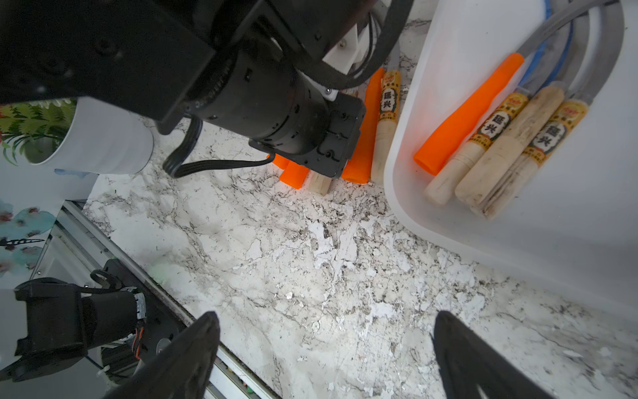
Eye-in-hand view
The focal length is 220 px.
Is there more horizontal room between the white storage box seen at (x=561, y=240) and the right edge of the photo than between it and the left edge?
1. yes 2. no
2
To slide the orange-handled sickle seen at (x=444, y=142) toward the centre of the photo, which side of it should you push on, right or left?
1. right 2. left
1
